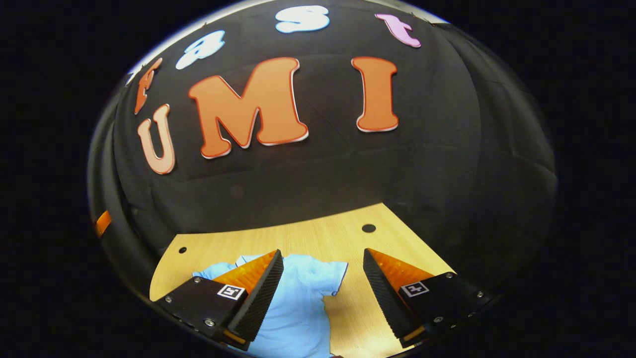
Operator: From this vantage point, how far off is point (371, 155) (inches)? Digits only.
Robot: 20.8
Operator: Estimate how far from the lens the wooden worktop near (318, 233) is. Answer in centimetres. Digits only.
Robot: 54.4
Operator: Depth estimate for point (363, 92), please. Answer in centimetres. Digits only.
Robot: 40.6
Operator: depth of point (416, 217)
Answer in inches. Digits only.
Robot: 24.8
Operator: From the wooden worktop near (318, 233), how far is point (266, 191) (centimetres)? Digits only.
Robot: 25.1
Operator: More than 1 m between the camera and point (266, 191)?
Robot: No
